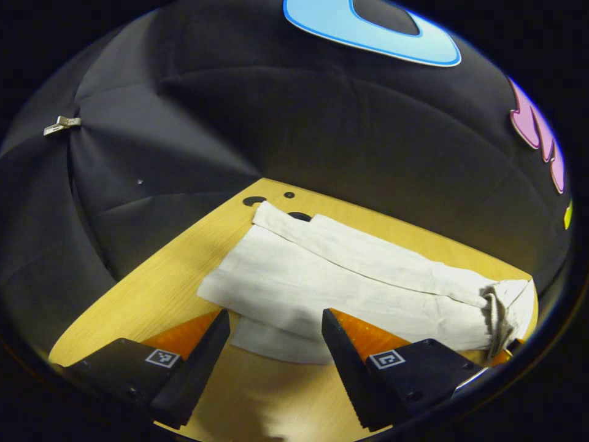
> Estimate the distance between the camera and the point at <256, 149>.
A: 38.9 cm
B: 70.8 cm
A
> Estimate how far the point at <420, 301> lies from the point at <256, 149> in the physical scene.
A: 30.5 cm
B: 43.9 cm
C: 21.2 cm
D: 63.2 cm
B
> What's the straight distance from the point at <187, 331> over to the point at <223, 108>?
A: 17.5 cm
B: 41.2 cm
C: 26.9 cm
B
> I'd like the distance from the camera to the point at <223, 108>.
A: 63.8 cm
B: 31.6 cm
B
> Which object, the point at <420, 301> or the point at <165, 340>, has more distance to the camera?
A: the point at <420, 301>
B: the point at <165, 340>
A
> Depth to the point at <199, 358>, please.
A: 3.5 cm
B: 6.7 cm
B
